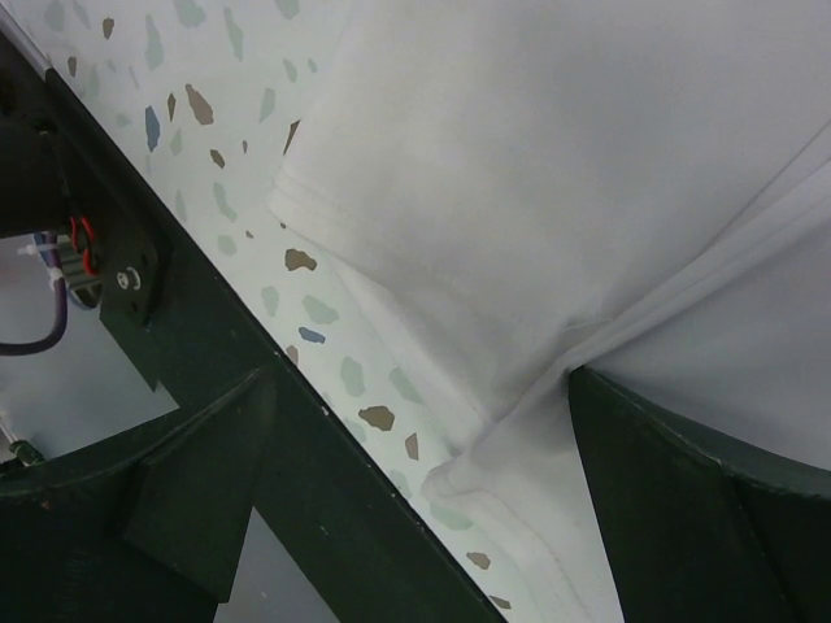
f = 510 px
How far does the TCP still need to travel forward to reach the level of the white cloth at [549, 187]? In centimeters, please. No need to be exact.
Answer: ~4cm
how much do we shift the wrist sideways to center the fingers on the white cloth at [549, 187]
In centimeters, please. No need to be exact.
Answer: Right 4cm
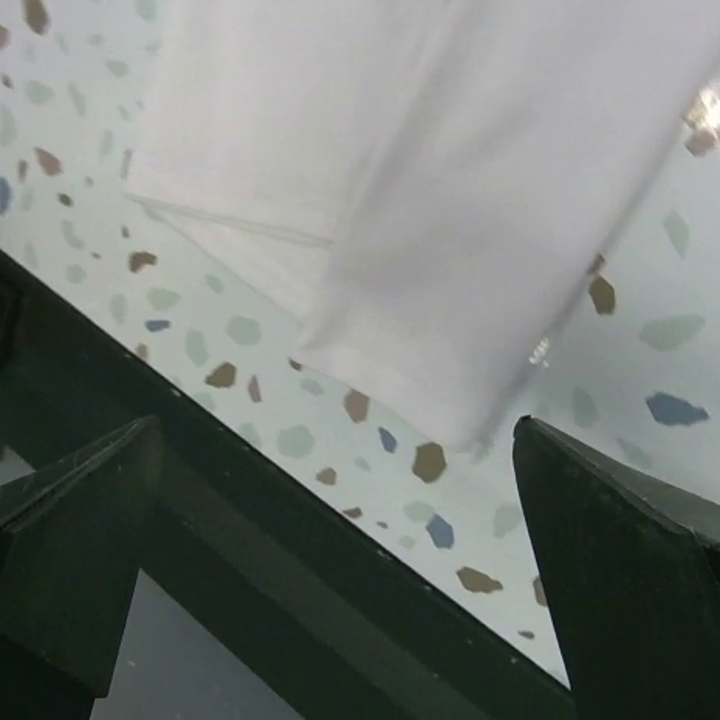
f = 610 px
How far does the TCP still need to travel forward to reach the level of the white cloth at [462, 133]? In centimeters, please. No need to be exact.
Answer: ~13cm
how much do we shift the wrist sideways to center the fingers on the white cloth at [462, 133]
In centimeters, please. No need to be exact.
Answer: Right 5cm
